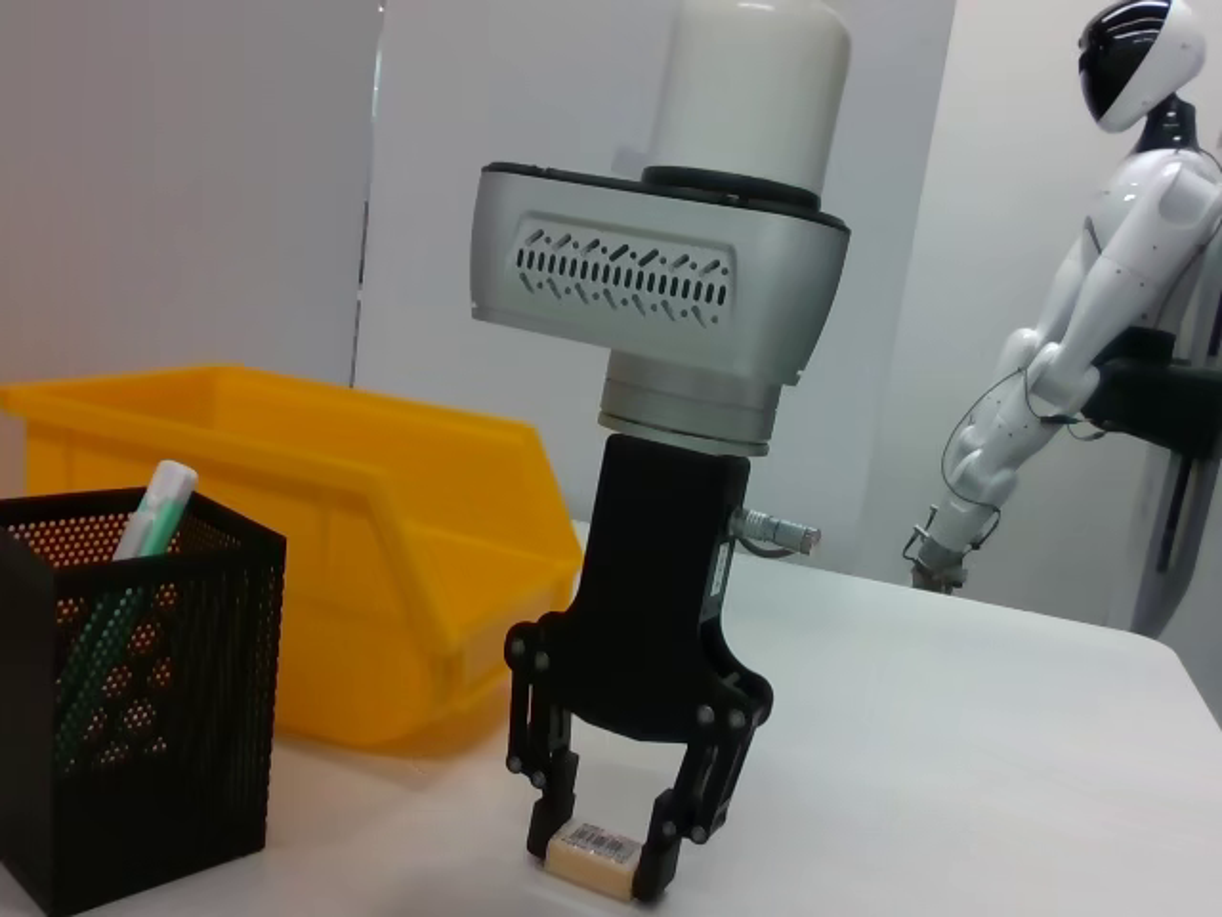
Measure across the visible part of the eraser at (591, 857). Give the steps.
Physical size: about 3.0 cm
Endpoints: (550, 842), (634, 873)
Apparent size = sqrt((634 - 550)^2 + (873 - 842)^2) = 90 px
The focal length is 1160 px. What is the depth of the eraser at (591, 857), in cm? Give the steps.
Depth = focal length * physical size / apparent size = 1160 * 3.0 / 90 = 38.7 cm
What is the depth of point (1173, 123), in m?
1.851
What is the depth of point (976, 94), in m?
2.295
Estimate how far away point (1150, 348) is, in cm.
185.8
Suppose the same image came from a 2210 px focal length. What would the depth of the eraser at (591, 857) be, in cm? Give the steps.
Depth = focal length * physical size / apparent size = 2210 * 3.0 / 90 = 73.7 cm
